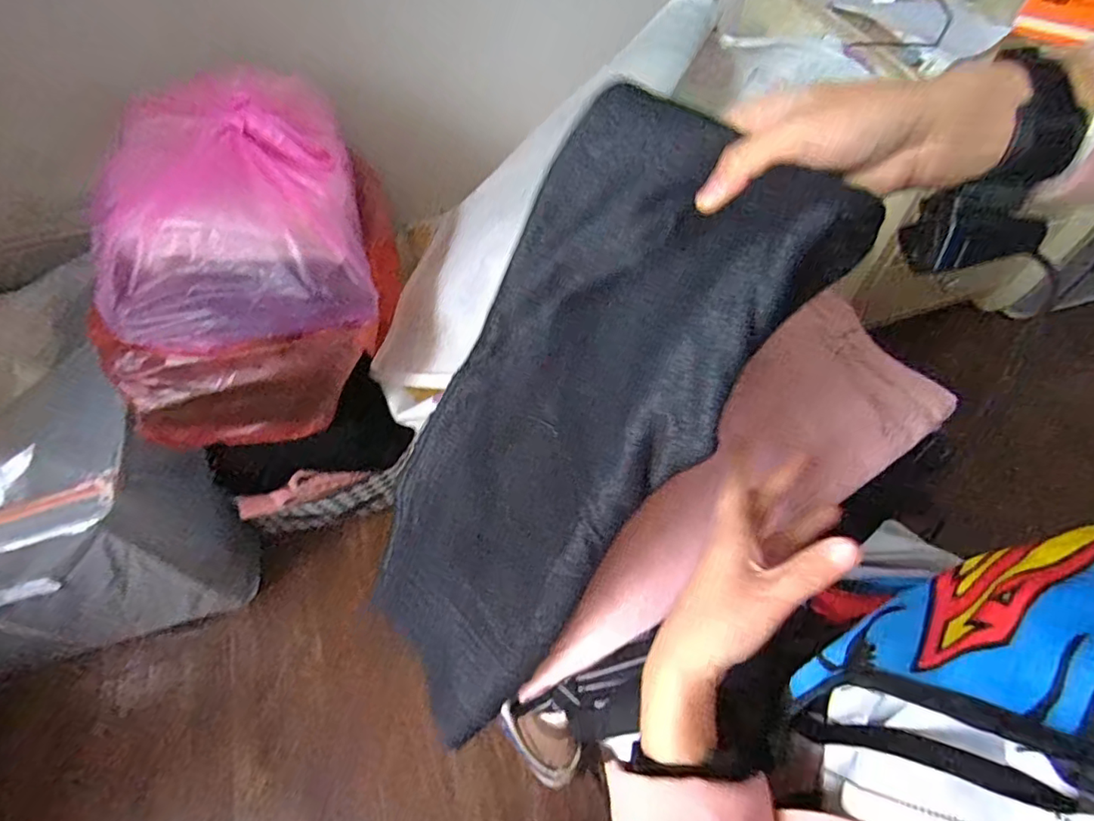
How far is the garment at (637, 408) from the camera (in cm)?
33.9
